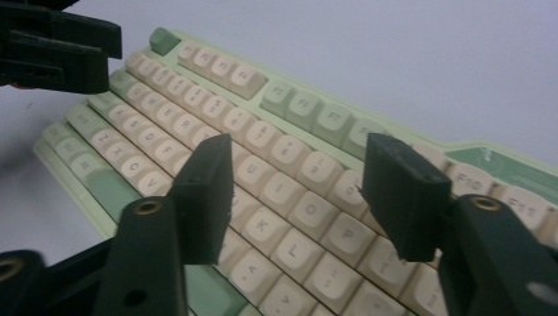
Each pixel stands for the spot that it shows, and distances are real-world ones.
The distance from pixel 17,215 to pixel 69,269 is seven inches.
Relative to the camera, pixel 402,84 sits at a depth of eight inches.
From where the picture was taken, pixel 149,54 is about nine inches away.
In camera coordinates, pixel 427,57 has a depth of eight inches.
